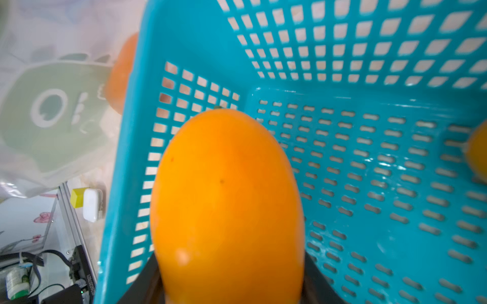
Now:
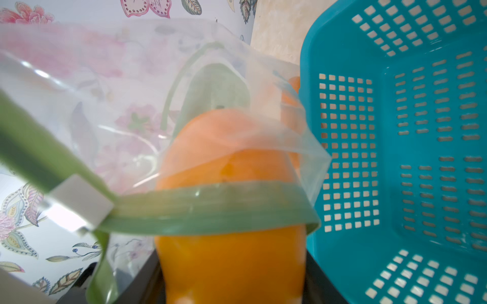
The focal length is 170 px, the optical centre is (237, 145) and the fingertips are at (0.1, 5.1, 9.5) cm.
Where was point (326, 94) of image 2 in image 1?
[173, 97]
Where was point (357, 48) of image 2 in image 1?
[221, 47]
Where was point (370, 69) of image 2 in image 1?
[238, 82]
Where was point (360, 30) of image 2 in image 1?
[228, 25]
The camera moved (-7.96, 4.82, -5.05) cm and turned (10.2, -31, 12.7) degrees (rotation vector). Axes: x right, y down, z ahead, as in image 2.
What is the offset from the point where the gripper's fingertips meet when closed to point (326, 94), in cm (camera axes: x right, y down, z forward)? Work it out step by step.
Match in image 1: (173, 97)
Lens distortion: small
With the camera's turn undone = (173, 97) rotated by (-10.2, 31, -12.7) degrees = (263, 135)
Disparity in x = 263 - 326 = -63 px
Pixels from centre = 263 - 237 = 26 px
Depth = (focal length * move right - pixels from centre * move ahead) / disparity = (170 * (-7.96) - 26 * (-5.05)) / (-63) = (-1353.2 - (-131.3)) / (-63) = -1221.9 / (-63) = 19.4 cm
Right of the camera ≈ 10.1 cm
Down from the camera ≈ -5.5 cm
From the fingertips = (right, down, depth) - fingertips = (10.1, -5.5, 19.4) - (0.1, 5.1, 9.5) = (10.0, -10.6, 9.9) cm
Is that point where the fingertips would close? no
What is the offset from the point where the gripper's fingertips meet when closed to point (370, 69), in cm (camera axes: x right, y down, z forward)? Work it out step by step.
Match in image 1: (238, 82)
Lens distortion: small
With the camera's turn undone = (238, 82) rotated by (-10.2, 31, -12.7) degrees = (324, 99)
Disparity in x = 324 - 370 = -46 px
Pixels from centre = 324 - 237 = 87 px
Depth = (focal length * move right - pixels from centre * move ahead) / disparity = (170 * (-7.96) - 87 * (-5.05)) / (-46) = (-1353.2 - (-439.35)) / (-46) = -913.85 / (-46) = 19.9 cm
Right of the camera ≈ 15.6 cm
Down from the camera ≈ -8.3 cm
From the fingertips = (right, down, depth) - fingertips = (15.6, -8.3, 19.9) - (0.1, 5.1, 9.5) = (15.5, -13.4, 10.4) cm
Is that point where the fingertips would close? no
